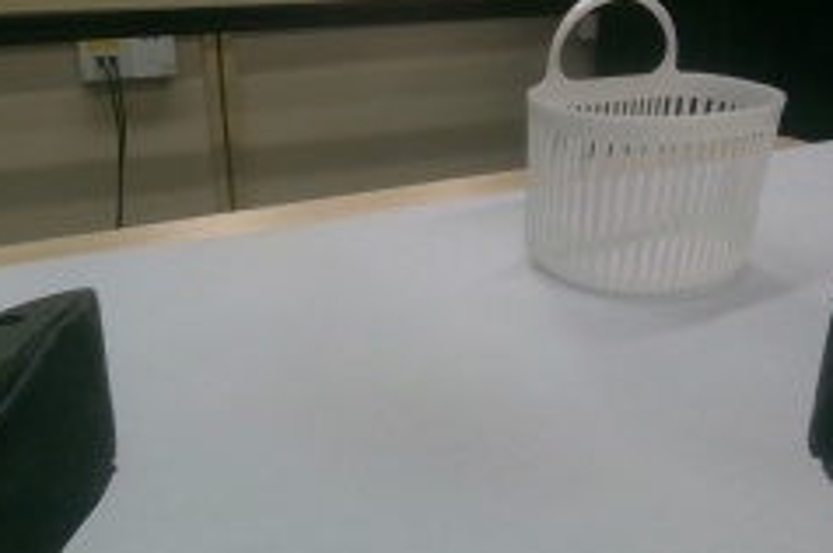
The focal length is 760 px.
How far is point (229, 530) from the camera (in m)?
0.25
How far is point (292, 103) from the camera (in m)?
1.58
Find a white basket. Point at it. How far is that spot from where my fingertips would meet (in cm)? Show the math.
Where the fingertips would meet: pixel (450, 320), depth ≈ 11.4 cm
White basket: pixel (649, 183), depth ≈ 36.3 cm
Ahead = object depth - fingertip depth = 36.3 - 11.4 = 24.9 cm
Right of the fingertips ≈ 11.7 cm
Down from the fingertips ≈ -4.9 cm
Total distance = sqrt(ahead^2 + right^2 + down^2) = sqrt(24.9^2 + 11.7^2 + (-4.9)^2) = 27.9 cm
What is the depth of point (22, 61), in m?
1.34
